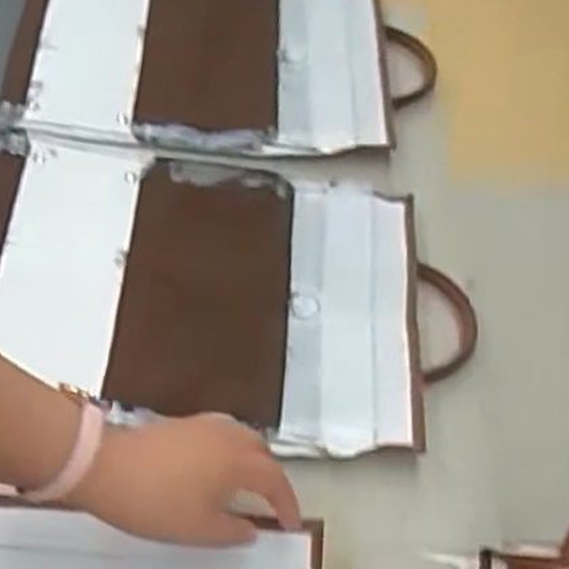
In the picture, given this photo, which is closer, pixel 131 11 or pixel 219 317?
pixel 219 317

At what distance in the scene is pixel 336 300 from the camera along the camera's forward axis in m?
0.69

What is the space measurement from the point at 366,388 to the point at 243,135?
248 millimetres

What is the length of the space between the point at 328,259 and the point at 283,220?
0.164ft

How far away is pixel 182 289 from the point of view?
68.2cm

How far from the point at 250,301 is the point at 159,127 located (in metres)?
0.18

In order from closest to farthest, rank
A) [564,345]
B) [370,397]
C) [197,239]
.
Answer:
[370,397], [197,239], [564,345]

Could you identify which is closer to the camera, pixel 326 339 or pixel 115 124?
pixel 326 339

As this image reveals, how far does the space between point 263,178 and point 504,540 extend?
0.33 meters

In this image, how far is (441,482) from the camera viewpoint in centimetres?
62.5

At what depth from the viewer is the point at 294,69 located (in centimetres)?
84.8

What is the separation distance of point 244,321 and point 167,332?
57 millimetres

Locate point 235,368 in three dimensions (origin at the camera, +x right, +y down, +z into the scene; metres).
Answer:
(-0.034, 0.058, 0.634)

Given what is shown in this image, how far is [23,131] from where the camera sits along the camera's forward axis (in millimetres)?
737

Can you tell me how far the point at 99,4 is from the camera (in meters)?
0.85

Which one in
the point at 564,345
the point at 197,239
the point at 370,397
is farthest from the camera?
the point at 564,345

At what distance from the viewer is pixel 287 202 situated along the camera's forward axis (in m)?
0.74

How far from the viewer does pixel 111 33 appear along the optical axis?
2.727 ft

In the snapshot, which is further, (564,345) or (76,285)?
(564,345)

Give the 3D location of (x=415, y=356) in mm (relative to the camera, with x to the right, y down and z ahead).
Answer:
(94, 52, 678)

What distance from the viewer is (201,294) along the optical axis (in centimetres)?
68.0

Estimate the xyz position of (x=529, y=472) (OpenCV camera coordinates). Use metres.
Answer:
(0.168, 0.129, 0.650)

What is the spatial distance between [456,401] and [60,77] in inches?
16.96
